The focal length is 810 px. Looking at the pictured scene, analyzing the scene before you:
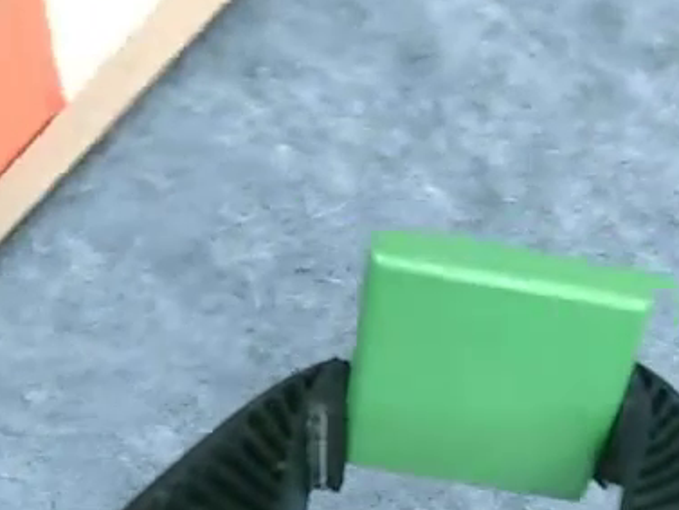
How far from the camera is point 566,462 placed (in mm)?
116

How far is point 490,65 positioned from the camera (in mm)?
179

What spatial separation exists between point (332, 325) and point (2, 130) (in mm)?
90

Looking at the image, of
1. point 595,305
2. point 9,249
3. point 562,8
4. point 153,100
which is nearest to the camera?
point 595,305

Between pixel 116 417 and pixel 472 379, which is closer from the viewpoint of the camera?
pixel 472 379

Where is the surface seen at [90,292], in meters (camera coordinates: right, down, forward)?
(-0.064, 0.010, 0.221)

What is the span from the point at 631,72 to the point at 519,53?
2.6 centimetres

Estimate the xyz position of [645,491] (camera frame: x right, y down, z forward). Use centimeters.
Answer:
(3.6, 2.8, 9.5)

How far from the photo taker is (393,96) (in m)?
0.186

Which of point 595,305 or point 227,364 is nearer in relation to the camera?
point 595,305

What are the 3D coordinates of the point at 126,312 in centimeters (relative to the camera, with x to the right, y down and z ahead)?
(-5.5, 1.5, 22.2)

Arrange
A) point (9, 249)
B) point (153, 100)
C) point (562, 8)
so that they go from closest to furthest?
1. point (562, 8)
2. point (153, 100)
3. point (9, 249)

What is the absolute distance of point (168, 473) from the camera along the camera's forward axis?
0.329 ft

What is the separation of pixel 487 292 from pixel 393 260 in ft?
0.042

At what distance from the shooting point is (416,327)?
0.357 feet

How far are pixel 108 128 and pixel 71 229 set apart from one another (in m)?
0.032

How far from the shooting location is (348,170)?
19.6cm

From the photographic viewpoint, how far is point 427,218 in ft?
0.650

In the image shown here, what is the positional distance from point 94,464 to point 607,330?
7.24 inches

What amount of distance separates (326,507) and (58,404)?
0.266ft

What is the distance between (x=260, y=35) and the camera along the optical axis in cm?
18.4

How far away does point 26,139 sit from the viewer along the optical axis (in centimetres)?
19.6

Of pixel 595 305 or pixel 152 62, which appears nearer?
pixel 595 305
